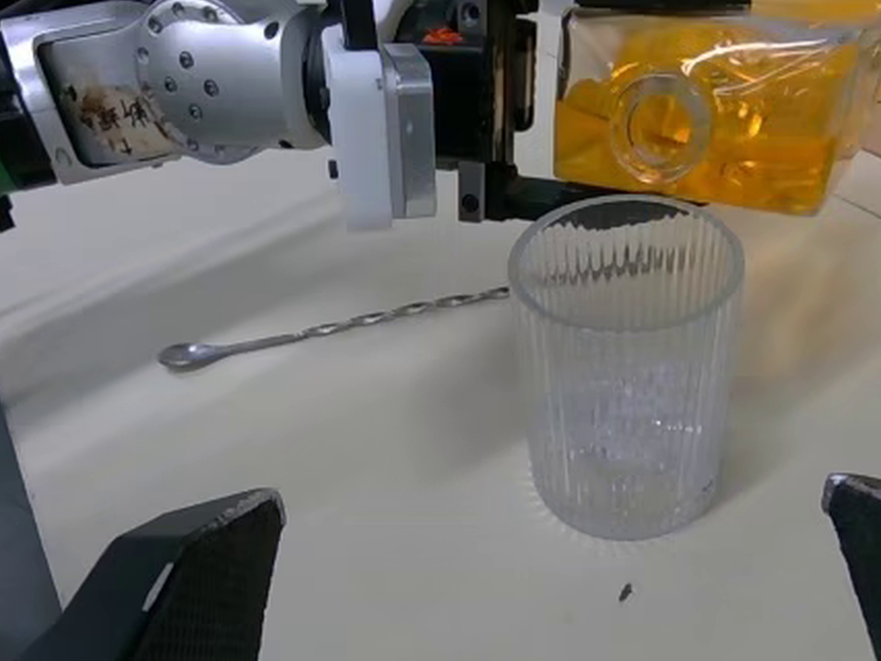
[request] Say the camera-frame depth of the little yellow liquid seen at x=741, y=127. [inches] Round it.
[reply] About 9 in.
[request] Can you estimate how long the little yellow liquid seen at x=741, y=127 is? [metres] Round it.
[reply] Looks like 0.09 m.
